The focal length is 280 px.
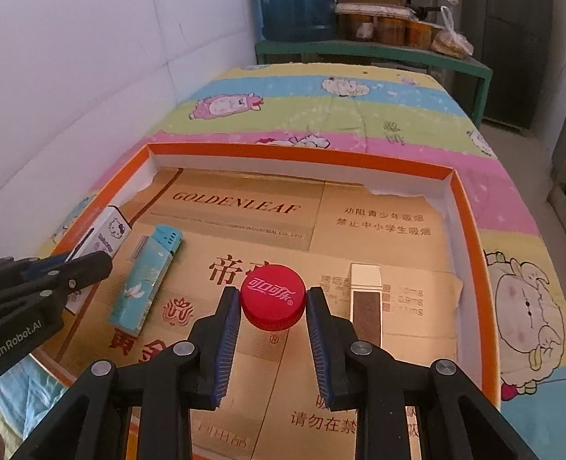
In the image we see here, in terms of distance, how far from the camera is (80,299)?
5.68 inches

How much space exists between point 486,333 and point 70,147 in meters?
0.417

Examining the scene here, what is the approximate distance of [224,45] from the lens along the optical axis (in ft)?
1.912

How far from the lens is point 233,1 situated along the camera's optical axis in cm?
57.1

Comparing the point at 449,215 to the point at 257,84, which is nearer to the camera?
the point at 449,215

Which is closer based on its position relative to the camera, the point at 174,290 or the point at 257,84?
the point at 174,290

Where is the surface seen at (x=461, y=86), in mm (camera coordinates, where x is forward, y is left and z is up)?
(1570, -1348, 1060)

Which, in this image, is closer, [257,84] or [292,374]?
[292,374]

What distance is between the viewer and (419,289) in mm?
162

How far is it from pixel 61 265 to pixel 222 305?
10.3 cm

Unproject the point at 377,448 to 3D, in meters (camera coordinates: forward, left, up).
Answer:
(0.043, -0.020, -0.046)

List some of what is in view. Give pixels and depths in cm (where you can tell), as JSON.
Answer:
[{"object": "teal lighter", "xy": [149, 275], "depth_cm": 16.7}, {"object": "dark fridge", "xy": [506, 21]}, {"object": "green bench", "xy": [371, 48], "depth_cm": 70.9}, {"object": "red bottle cap", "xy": [274, 301], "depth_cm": 11.8}]

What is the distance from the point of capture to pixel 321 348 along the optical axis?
83 millimetres

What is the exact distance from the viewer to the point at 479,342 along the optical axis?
0.118 meters

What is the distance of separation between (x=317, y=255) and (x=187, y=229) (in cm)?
10.1

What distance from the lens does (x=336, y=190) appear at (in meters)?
0.235

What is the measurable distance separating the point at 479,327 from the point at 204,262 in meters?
0.180

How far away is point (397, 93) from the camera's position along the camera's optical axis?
413 millimetres
